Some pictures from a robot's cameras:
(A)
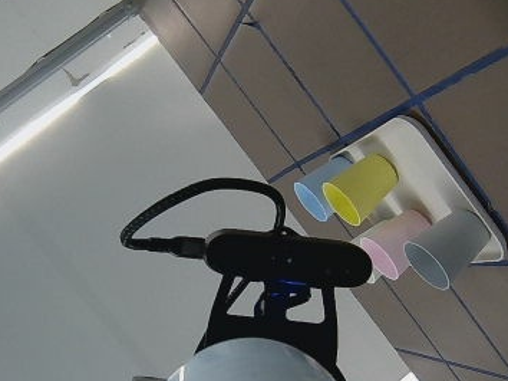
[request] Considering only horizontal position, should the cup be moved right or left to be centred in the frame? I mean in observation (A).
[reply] left
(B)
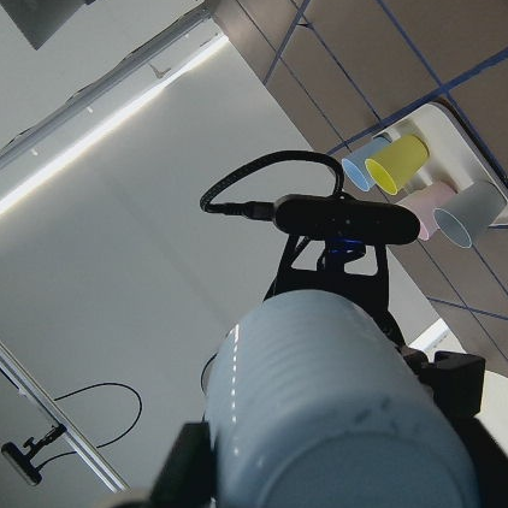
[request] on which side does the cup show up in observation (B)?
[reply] right
